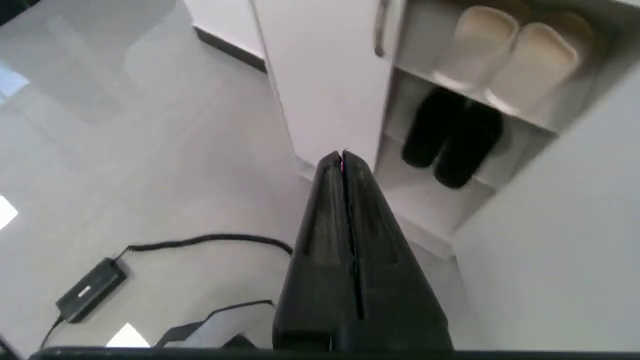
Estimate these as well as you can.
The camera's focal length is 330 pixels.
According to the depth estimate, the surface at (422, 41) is 55.9 cm from the camera.
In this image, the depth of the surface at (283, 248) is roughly 104.3 cm.
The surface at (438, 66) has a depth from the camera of 54.2 cm.
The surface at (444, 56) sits 54.2 cm from the camera.
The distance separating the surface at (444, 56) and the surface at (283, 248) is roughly 73.3 cm.
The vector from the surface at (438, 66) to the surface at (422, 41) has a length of 5.6 cm.
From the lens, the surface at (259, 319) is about 80.3 cm away.
